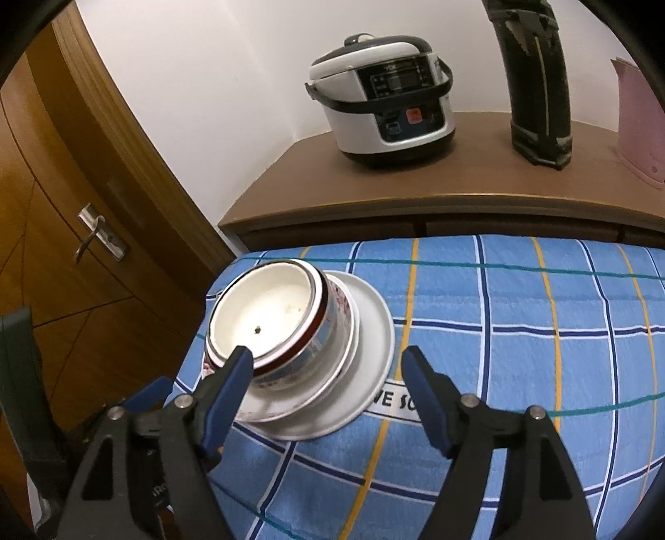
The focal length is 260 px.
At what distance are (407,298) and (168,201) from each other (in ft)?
1.313

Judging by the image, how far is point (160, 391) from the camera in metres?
0.168

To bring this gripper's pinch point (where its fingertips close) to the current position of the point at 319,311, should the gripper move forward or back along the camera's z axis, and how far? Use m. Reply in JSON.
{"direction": "forward", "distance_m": 0.051}

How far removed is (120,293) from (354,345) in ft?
1.802

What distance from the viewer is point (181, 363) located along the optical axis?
1.926ft

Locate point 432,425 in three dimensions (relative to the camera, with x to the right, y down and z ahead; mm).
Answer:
(33, 43, 64)

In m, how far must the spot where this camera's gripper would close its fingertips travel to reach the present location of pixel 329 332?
0.058

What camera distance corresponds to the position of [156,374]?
0.517 m

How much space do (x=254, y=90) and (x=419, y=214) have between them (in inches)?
21.50

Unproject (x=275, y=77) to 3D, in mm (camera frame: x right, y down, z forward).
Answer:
(-136, -570, 520)

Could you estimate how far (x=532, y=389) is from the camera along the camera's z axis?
0.148 meters

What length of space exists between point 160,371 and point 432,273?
648 millimetres

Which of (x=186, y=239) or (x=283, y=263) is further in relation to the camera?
(x=186, y=239)

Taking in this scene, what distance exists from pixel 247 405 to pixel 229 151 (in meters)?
0.496

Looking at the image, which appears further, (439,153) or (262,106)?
(262,106)

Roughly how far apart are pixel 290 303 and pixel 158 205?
303mm

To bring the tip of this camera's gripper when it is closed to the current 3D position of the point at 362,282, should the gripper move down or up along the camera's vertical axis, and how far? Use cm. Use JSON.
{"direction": "up", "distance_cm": 3.9}

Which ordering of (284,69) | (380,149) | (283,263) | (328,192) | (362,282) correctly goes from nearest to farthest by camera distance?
(283,263), (362,282), (380,149), (328,192), (284,69)

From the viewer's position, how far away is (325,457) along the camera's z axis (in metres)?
0.184

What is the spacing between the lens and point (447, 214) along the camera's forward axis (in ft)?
0.975

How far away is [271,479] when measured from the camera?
0.182 metres

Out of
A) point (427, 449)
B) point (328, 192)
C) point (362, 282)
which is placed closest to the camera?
point (427, 449)

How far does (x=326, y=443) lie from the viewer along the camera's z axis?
0.193 metres

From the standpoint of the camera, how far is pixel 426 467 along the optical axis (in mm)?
150

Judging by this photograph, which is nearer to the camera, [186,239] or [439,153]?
[439,153]

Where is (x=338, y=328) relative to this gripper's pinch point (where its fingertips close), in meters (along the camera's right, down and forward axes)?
(0.010, -0.001, 0.074)

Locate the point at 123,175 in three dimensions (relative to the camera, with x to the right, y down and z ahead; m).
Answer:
(-0.341, -0.184, 0.300)
